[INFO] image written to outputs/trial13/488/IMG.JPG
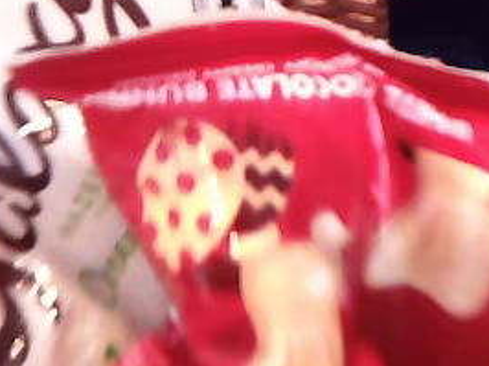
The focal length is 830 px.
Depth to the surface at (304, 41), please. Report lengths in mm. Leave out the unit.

129

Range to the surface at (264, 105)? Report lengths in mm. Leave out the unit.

130

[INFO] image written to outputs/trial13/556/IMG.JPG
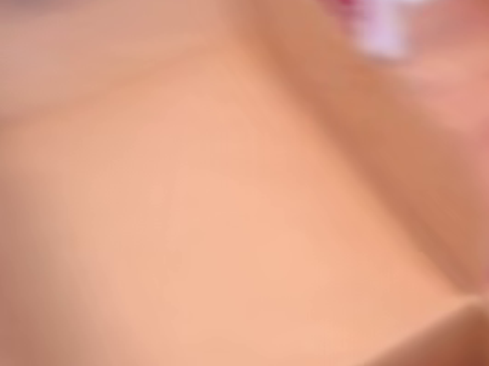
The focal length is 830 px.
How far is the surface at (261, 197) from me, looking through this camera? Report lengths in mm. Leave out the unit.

396

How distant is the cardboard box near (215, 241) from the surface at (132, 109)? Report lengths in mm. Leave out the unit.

88

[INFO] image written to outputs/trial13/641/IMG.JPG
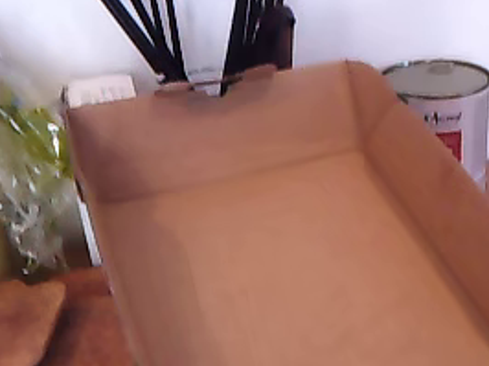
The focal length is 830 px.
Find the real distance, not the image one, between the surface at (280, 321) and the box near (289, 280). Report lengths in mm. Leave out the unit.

31

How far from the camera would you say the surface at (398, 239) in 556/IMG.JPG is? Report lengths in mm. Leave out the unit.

378

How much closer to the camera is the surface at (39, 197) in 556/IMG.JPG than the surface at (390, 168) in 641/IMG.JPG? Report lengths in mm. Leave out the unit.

144

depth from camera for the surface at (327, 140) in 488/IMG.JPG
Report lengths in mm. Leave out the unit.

129

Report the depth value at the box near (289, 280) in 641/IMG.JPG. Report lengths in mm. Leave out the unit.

483

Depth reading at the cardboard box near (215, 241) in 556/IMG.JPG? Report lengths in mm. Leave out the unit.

378

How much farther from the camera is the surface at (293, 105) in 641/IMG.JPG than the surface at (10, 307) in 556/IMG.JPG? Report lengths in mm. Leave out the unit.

207

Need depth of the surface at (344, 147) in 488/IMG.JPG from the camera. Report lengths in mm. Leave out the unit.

129

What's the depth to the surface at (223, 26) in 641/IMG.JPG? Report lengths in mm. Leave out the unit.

713

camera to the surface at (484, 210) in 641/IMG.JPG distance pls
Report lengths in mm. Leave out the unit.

446

